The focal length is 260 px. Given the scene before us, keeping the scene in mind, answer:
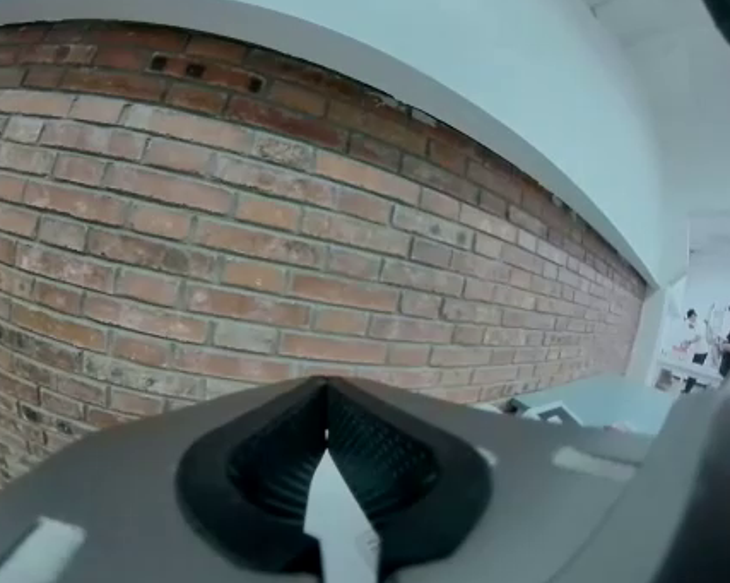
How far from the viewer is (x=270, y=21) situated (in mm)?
236

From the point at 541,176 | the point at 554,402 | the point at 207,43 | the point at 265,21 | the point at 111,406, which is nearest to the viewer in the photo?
the point at 265,21

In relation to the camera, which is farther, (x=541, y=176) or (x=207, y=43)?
(x=541, y=176)

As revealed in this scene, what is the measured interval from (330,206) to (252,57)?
1.054ft

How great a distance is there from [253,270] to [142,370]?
27.4 cm

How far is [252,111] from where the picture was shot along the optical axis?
350mm

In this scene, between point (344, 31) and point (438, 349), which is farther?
point (438, 349)

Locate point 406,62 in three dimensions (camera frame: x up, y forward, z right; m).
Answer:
(0.351, 0.310, 0.075)

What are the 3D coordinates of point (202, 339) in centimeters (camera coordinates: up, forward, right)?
(-9.0, 39.2, -27.5)

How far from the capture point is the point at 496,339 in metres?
0.716

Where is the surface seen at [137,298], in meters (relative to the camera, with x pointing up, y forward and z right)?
(-0.023, 0.332, -0.371)

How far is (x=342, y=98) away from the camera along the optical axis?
0.410 meters

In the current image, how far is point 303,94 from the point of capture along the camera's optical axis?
0.378 meters

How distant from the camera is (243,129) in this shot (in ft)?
1.153

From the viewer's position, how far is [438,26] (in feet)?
1.046

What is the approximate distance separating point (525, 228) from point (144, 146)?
0.931 m

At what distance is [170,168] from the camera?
0.315 m

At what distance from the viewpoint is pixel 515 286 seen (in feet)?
2.341

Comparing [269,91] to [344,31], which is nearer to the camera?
[344,31]

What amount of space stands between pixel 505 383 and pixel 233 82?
1051 millimetres

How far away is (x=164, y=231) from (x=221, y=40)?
1.215ft

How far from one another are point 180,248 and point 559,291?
1.128 metres

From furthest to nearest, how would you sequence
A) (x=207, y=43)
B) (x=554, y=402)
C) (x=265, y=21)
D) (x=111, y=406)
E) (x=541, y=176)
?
(x=554, y=402), (x=541, y=176), (x=111, y=406), (x=207, y=43), (x=265, y=21)
